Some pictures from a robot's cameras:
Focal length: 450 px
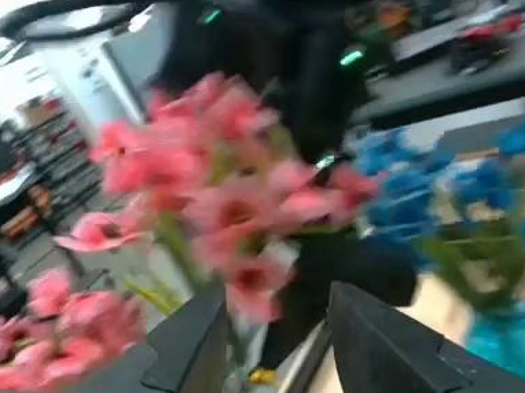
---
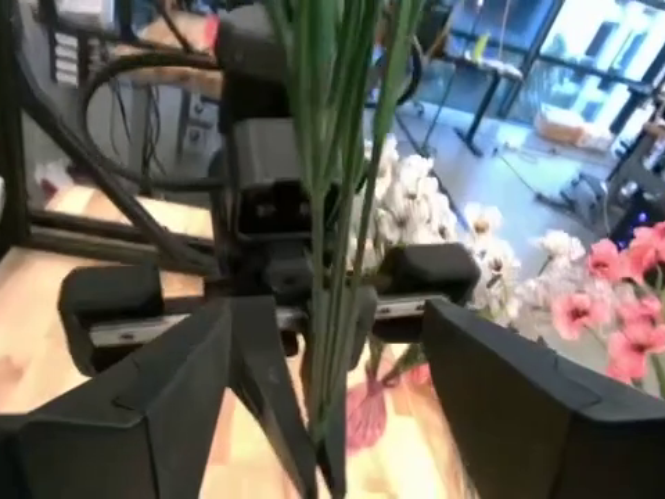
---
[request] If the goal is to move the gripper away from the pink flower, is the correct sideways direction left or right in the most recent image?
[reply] left
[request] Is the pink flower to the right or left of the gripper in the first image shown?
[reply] left
